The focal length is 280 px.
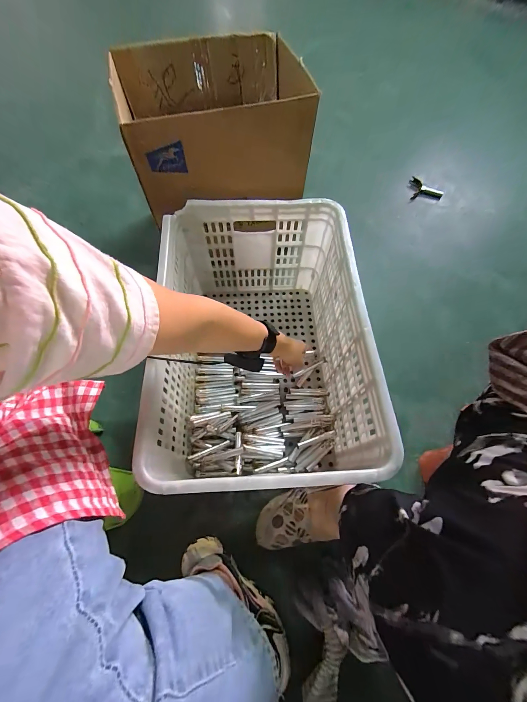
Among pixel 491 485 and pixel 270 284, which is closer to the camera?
pixel 491 485

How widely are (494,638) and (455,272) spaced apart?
2.987 feet

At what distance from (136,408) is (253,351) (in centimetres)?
37.1

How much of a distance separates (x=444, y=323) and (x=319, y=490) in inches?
22.33

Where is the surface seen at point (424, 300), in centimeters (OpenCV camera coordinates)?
(46.1, -14.4, 81.5)

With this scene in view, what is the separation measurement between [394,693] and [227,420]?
54.5cm

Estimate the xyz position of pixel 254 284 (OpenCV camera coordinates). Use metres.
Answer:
(-0.025, -0.186, 0.792)

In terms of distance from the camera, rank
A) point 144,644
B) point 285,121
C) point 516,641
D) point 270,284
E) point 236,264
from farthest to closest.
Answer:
point 270,284
point 236,264
point 285,121
point 144,644
point 516,641

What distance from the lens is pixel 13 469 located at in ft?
0.861

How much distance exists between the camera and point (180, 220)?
1.960 ft

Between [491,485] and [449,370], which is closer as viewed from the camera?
[491,485]

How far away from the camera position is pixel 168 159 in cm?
56.8

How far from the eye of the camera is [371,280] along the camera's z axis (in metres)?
0.856

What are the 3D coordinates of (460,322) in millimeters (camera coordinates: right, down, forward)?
(541, -78, 781)

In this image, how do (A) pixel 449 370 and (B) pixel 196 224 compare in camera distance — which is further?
(A) pixel 449 370

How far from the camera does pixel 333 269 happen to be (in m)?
0.594

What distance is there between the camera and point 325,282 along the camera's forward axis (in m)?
0.665

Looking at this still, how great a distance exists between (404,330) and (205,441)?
62.3cm

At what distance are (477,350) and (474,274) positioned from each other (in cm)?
26.4

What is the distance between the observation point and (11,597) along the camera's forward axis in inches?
7.19

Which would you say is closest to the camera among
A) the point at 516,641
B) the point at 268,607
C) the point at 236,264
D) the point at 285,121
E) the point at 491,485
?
the point at 516,641

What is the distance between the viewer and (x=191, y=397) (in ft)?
2.137

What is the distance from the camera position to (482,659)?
0.159 m
